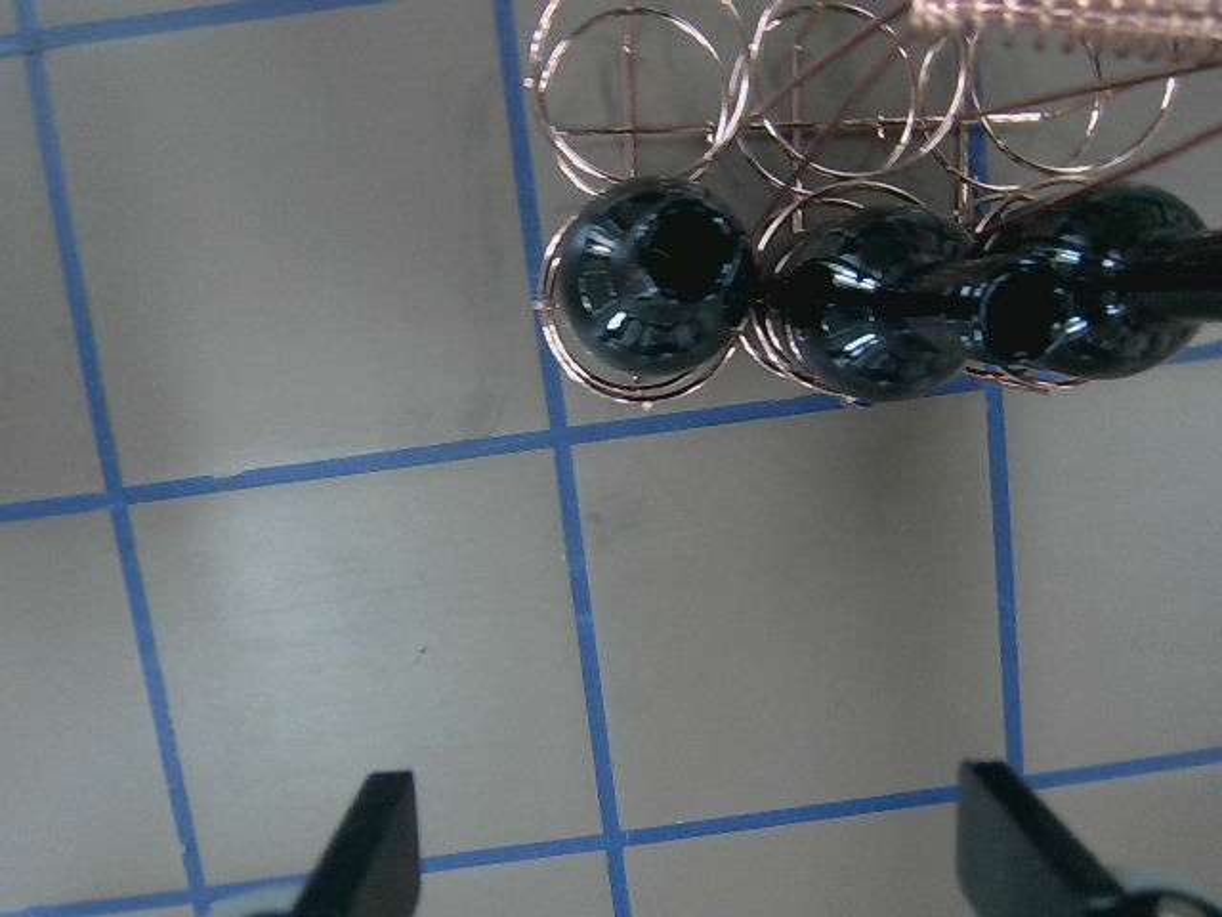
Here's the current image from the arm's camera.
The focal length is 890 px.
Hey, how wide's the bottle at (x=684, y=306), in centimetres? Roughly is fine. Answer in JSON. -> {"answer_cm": 7}
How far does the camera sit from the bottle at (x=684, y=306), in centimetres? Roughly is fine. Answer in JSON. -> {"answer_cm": 30}
